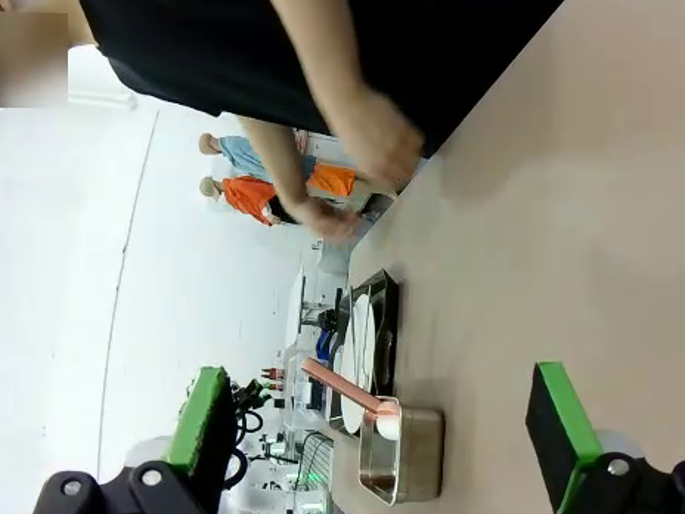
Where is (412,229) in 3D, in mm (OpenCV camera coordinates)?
(108, -42, 821)

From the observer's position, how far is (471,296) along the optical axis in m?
0.57

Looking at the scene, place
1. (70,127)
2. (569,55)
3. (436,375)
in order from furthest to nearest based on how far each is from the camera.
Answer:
(70,127) > (436,375) > (569,55)

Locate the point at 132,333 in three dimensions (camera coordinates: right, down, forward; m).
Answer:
(-1.951, 0.707, 4.676)

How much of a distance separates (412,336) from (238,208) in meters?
4.31

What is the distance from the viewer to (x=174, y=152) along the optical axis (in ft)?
16.81

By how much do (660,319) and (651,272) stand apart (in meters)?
0.03

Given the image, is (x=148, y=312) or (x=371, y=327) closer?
(x=371, y=327)

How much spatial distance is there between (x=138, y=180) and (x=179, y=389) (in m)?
2.02

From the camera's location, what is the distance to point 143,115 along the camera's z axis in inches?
200.62

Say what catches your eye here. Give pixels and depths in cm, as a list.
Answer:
- bare tabletop [656, 213]: 29.4 cm

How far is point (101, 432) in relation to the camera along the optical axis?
173.54 inches

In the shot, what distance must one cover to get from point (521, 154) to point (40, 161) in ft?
17.61

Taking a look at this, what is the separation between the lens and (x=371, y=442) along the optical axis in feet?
2.37

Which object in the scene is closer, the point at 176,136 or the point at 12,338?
the point at 12,338

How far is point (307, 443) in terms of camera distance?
8.702ft

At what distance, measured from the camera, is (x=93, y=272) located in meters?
4.68

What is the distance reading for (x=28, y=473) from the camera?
4.13m
